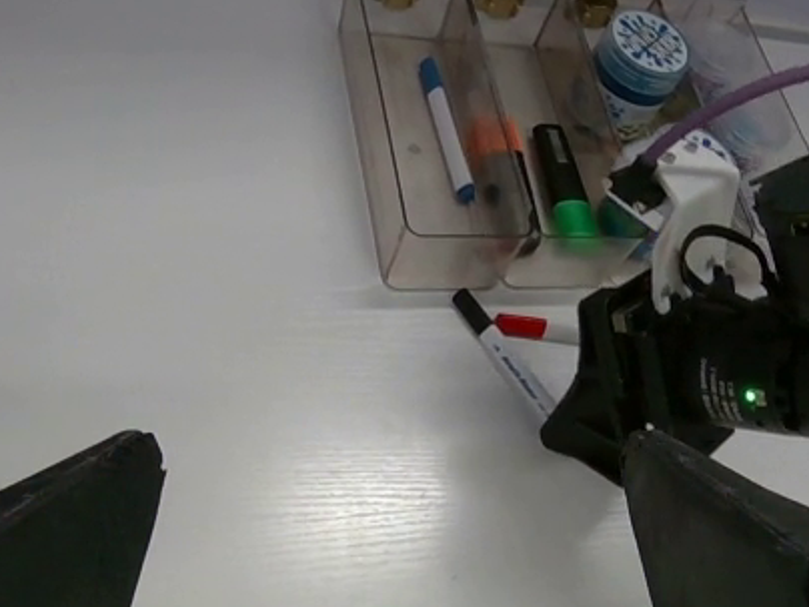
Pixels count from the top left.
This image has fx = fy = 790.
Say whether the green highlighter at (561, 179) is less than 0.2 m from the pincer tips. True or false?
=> false
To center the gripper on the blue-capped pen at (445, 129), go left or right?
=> Right for the blue-capped pen at (445, 129).
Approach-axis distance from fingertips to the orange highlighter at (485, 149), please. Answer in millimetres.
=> The orange highlighter at (485, 149) is 352 mm ahead.
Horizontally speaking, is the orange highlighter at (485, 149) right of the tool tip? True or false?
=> true
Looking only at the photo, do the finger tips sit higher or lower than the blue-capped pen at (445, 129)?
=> In the photo, the finger tips appear lower than the blue-capped pen at (445, 129).
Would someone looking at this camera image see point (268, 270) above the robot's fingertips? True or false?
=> True.
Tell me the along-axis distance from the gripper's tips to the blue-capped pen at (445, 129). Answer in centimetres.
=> That'd be 38.7 cm.
